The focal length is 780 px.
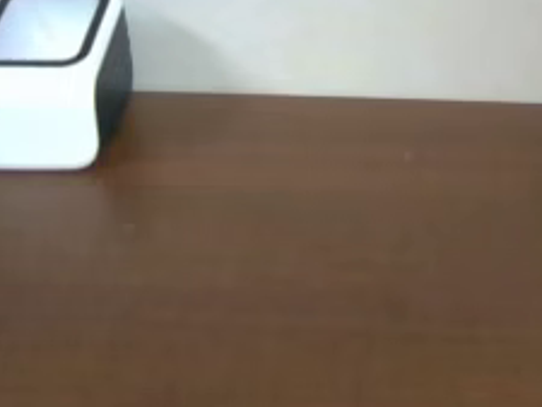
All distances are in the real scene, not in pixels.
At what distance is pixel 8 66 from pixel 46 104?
38mm

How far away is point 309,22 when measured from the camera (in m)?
0.610

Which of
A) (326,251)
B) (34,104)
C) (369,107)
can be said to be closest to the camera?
(326,251)

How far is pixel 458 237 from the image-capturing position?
1.458 ft

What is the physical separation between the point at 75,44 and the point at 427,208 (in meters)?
0.255

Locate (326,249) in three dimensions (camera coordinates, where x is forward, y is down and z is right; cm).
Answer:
(44.5, 2.6, 3.3)

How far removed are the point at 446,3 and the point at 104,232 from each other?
0.300 m

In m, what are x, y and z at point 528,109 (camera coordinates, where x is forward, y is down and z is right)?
(0.597, -0.075, 0.205)

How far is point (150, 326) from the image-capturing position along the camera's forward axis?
15.66 inches

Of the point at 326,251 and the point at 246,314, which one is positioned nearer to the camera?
the point at 246,314

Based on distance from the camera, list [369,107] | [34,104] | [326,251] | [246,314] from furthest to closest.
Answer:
[369,107], [34,104], [326,251], [246,314]

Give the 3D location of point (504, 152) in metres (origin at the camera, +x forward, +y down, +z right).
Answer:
(0.533, -0.036, 0.165)

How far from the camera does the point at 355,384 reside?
349mm

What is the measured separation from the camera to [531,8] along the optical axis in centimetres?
57.0

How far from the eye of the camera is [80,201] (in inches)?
20.12

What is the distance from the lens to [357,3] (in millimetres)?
595

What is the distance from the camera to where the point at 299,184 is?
1.679 feet

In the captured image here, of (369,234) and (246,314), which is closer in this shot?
(246,314)

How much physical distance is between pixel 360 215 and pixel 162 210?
119mm

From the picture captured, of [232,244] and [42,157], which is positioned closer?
[232,244]

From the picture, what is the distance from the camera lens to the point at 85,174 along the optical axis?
0.543 m

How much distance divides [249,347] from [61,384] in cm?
8.1

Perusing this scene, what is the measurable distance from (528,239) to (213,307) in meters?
0.182
